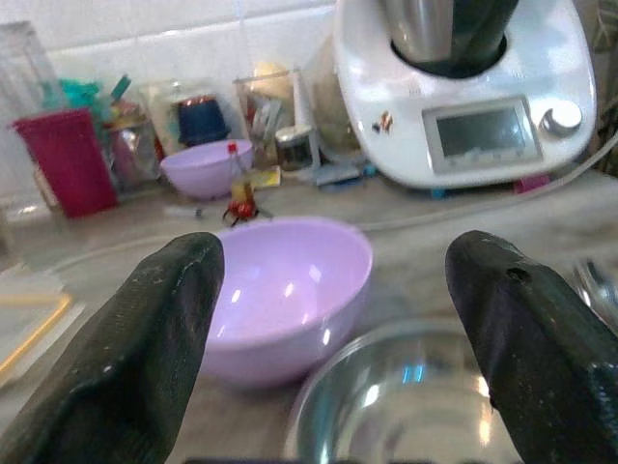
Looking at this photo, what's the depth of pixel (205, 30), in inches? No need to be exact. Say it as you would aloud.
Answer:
twenty-five inches
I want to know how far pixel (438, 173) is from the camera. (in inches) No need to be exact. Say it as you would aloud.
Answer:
seventeen inches
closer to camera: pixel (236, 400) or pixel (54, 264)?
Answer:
pixel (236, 400)
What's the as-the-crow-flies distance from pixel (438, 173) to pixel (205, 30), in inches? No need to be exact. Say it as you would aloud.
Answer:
eighteen inches
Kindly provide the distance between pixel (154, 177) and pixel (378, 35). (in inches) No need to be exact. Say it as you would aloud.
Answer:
seventeen inches
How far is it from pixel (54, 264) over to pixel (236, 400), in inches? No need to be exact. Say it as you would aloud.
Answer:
fourteen inches
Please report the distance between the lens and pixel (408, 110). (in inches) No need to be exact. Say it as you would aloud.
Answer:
nineteen inches
